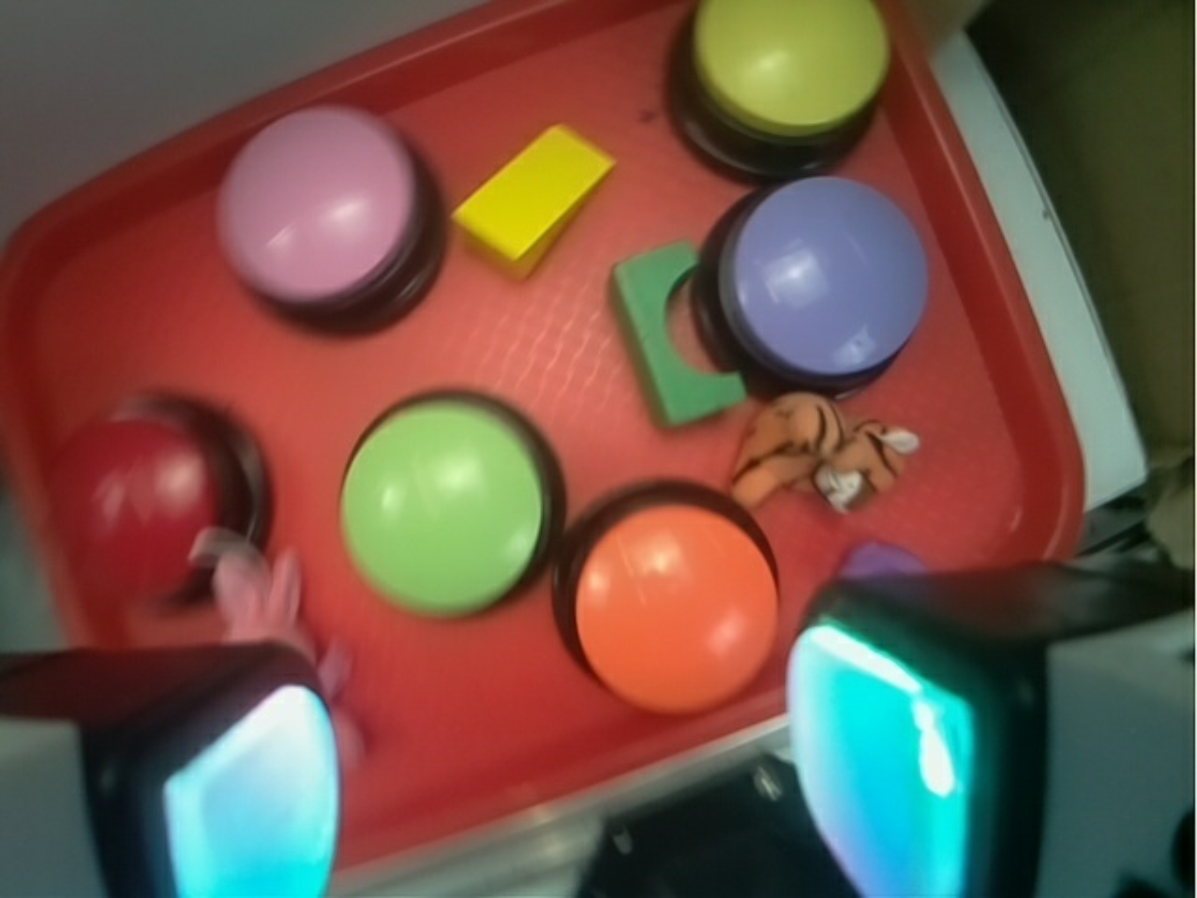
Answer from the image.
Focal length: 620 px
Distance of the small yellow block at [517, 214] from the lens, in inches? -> about 9.0 inches
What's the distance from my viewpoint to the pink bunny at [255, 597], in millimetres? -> about 239 millimetres
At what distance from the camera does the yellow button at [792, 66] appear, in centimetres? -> about 21.1 centimetres
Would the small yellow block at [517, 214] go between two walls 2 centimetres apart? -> no
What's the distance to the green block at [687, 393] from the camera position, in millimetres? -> about 219 millimetres
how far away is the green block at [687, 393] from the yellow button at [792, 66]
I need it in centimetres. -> about 12.3 centimetres
